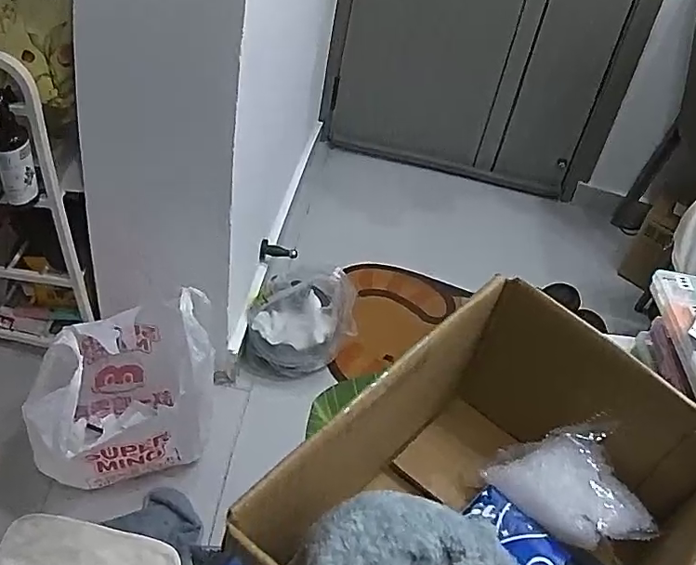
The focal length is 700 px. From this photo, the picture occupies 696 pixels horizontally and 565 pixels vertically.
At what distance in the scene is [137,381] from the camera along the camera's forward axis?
1.05 m

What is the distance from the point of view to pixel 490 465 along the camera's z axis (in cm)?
34.9

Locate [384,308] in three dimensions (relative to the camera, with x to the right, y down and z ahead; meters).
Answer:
(0.079, 0.056, 1.523)

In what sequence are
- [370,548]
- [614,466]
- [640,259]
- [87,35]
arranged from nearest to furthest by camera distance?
1. [370,548]
2. [614,466]
3. [87,35]
4. [640,259]

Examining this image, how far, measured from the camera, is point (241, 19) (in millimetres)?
845

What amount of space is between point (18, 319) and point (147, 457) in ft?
1.49

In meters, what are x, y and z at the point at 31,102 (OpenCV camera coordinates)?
(-0.461, -0.276, 0.914)

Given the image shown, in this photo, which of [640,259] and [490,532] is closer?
[490,532]

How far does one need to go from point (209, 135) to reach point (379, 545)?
0.81 metres

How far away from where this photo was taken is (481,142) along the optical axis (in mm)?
1939

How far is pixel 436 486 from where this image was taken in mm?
354

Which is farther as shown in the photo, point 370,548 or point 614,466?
point 614,466

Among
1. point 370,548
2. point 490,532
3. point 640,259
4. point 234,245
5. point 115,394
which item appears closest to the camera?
point 370,548

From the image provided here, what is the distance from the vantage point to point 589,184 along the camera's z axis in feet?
6.43

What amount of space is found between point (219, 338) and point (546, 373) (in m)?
0.92

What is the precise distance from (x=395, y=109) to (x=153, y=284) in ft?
3.33

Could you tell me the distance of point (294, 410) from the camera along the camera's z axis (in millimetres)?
1272

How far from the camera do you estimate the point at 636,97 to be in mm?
1744

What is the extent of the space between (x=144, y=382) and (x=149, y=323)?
9.2cm

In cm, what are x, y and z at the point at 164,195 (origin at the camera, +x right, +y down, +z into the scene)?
(-28.4, -14.0, 104.3)

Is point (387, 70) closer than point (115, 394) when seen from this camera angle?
No

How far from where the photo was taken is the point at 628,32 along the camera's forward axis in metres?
1.63

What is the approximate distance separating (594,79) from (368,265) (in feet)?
2.66
